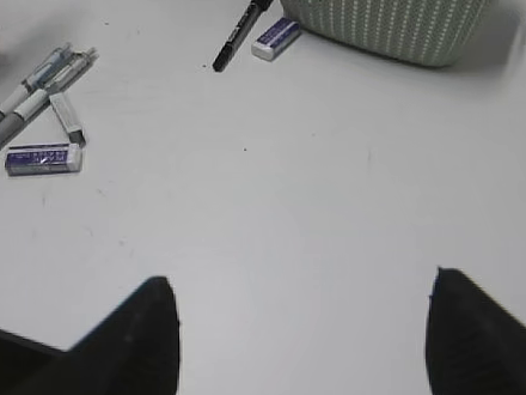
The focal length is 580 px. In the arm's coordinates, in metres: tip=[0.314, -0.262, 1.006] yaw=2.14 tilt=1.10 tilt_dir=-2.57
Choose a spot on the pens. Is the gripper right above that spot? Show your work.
Pens: pixel (14, 101)
Where the gripper would land: below the image
Gap right in the image ≈ -0.223 m
Gap up in the image ≈ 0.298 m
Image right, in the arm's axes = (cos(yaw), sin(yaw)) = (cos(2.14), sin(2.14)) = (-0.539, 0.842)
Image up, in the arm's axes = (-sin(yaw), cos(yaw)) = (-0.842, -0.539)
Move = gap right × image right + gap up × image up = -0.223 × (-0.539, 0.842) + 0.298 × (-0.842, -0.539) = (-0.131, -0.348) m
New position = tip + move = (0.314, -0.262) + (-0.131, -0.348) = (0.183, -0.610) m
Distance to move = √((-0.131)² + (-0.348)²) = 0.372 m
Lined up (within 0.02 m)? 0.372 ≥ 0.02, so no
